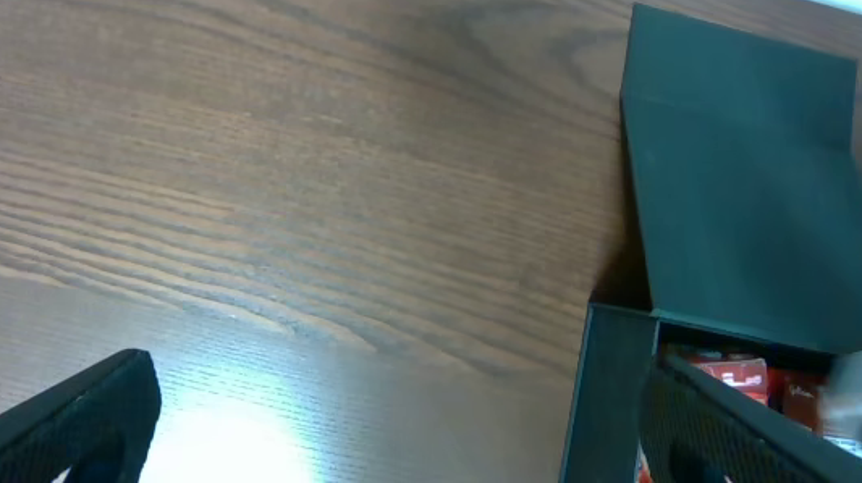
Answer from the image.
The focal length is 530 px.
### teleop check: sideways distance from claw to the lid located at x=772, y=257?
It's 10.0 in right.

### What is the depth gap between the gripper fingertips and the lid located at x=772, y=257, along the approach direction only?
Around 8.9 in to go.

